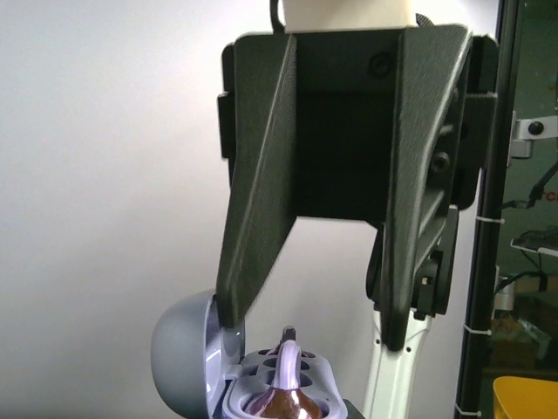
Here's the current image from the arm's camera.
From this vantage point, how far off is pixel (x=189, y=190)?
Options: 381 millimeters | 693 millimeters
693 millimeters
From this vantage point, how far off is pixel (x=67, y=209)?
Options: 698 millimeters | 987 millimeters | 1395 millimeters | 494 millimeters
698 millimeters
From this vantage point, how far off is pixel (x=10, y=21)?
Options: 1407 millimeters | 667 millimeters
667 millimeters
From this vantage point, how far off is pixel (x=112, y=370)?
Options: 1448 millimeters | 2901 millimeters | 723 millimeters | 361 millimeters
723 millimeters
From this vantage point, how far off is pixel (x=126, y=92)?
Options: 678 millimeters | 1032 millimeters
678 millimeters
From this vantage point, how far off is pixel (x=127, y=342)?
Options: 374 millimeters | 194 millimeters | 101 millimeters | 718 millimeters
718 millimeters
